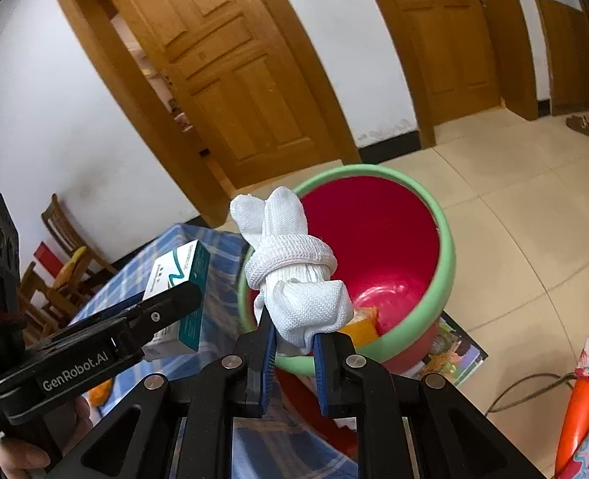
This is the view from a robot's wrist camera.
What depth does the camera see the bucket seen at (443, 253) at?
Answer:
7.5 inches
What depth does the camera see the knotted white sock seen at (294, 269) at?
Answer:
4.2 inches
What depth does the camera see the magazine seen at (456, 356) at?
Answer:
13.1 inches
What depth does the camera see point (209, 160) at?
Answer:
68.7 inches
